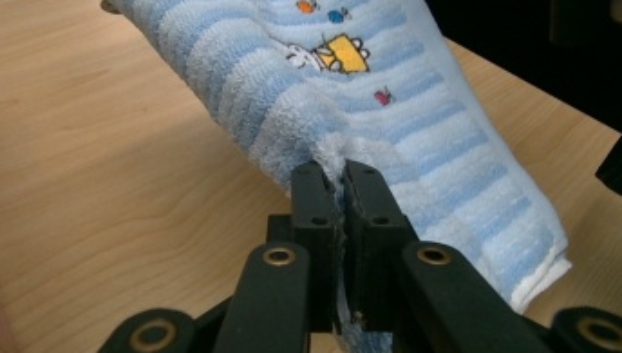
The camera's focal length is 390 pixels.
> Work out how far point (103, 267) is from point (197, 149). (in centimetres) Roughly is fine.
10
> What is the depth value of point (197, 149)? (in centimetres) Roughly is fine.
27
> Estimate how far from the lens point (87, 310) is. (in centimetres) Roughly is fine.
20
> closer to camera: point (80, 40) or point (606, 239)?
point (606, 239)
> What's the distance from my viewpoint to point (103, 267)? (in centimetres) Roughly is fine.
21
